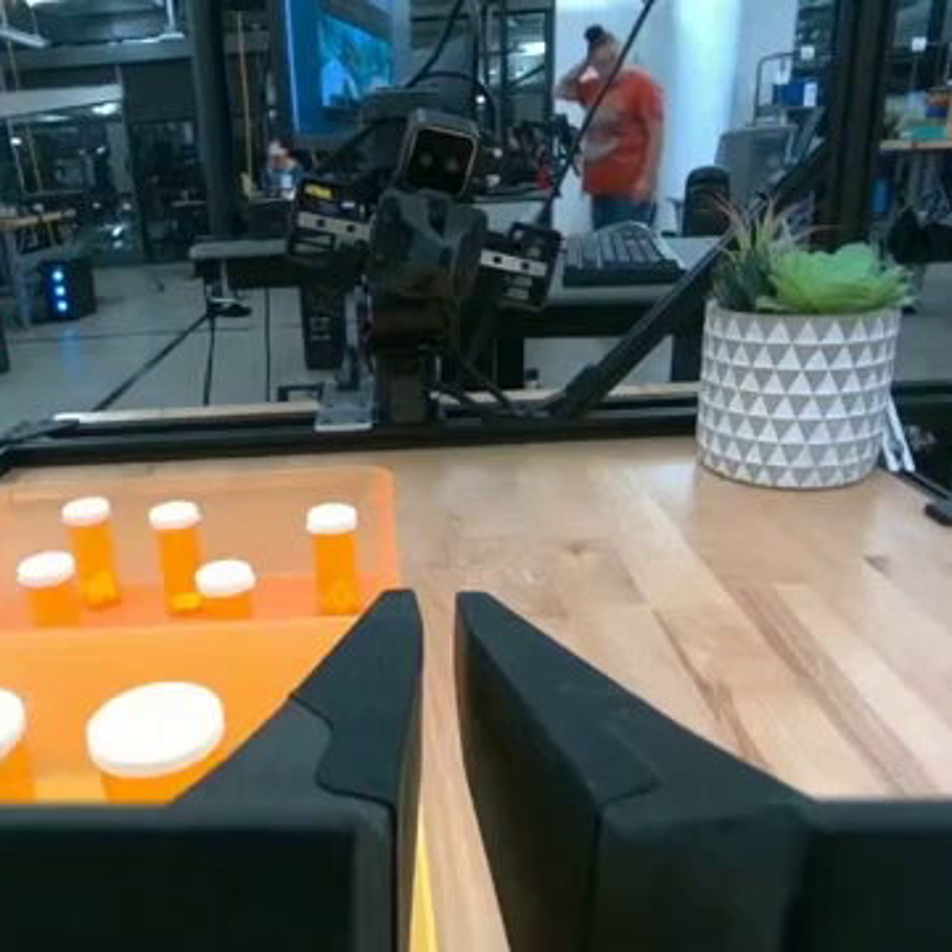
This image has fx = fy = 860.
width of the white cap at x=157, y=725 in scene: 4 cm.
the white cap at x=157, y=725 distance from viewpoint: 28 cm.
